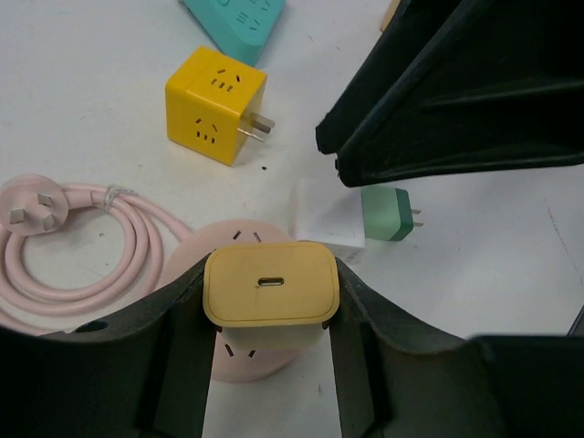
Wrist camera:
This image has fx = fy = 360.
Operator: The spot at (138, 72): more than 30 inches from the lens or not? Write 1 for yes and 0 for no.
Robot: 0
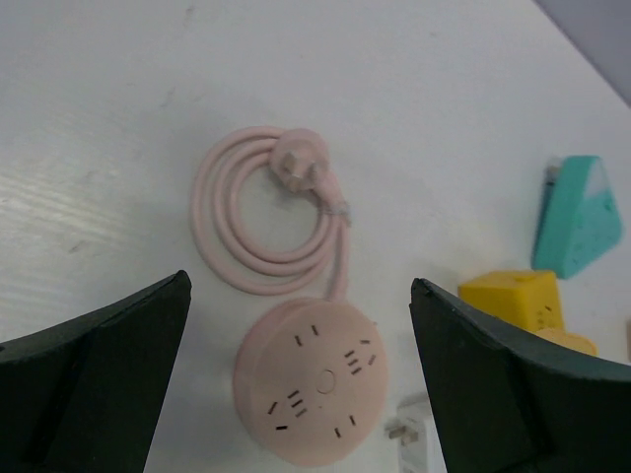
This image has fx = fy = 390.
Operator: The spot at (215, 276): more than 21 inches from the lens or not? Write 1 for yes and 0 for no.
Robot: 0
